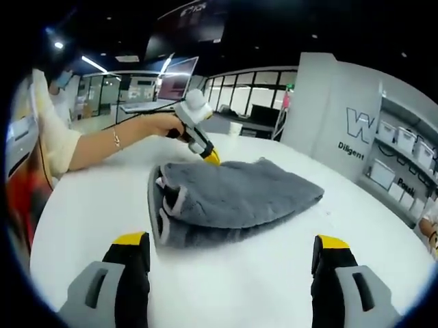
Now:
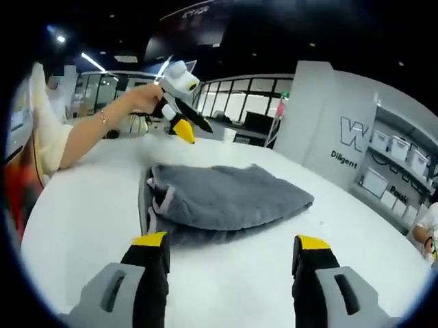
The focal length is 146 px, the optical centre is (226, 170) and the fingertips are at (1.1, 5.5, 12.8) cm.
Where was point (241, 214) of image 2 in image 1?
[253, 211]
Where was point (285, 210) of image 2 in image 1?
[296, 204]
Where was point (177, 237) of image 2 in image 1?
[191, 238]
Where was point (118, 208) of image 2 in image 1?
[128, 209]
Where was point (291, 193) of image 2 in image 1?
[301, 187]
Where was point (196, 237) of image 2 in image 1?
[210, 236]
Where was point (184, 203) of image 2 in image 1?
[197, 204]
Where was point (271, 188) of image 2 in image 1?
[281, 182]
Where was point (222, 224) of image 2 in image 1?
[235, 222]
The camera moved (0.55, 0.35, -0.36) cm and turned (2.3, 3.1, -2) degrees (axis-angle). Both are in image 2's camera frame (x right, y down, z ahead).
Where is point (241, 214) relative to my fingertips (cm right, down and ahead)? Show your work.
In image 1: (253, 211)
Lens distortion: small
Without the rotation = (253, 211) rotated by (-2.3, -3.1, 2) degrees = (244, 218)
Shift in y = 218 − 214 = 4 px, too small to triangulate
Estimated depth ≈ 20.8 cm
Right of the camera ≈ 2.2 cm
Down from the camera ≈ 6.6 cm
Offset = (right, down, depth) − fingertips = (2.2, 6.6, 20.8) − (1.1, 5.5, 12.8) = (1.1, 1.1, 8.0) cm
Between the fingers? no
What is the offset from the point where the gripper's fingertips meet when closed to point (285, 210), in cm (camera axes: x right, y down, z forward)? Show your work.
In image 1: (296, 204)
Lens distortion: small
Without the rotation = (296, 204) rotated by (-2.3, -3.1, 2) degrees = (286, 212)
Shift in y = 212 − 210 = 2 px, too small to triangulate
Estimated depth ≈ 25.8 cm
Right of the camera ≈ 11.3 cm
Down from the camera ≈ 7.8 cm
Offset = (right, down, depth) − fingertips = (11.3, 7.8, 25.8) − (1.1, 5.5, 12.8) = (10.2, 2.3, 13.0) cm
Between the fingers? no
